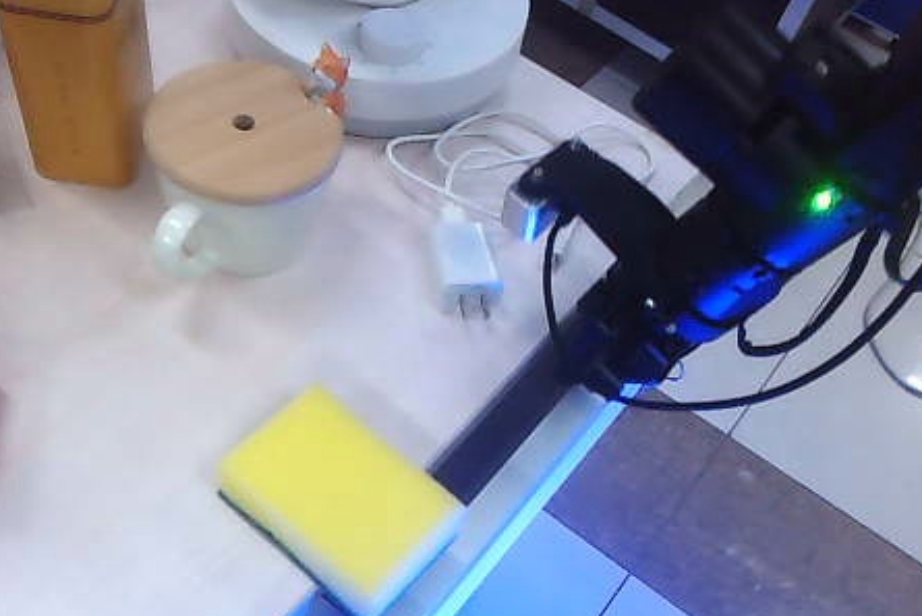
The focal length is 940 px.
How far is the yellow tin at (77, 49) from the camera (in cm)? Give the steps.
Real span ≈ 7.9 cm
Edge pixels: (6, 55), (147, 44)
Span in the image = √((147 − 6)² + (55 − 44)²) = 141 px
Distance = focal length × real span / span in the image = 940 × 7.9 / 141 = 52.7 cm
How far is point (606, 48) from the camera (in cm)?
197.4
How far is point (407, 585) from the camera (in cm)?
44.0
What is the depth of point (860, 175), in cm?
38.0
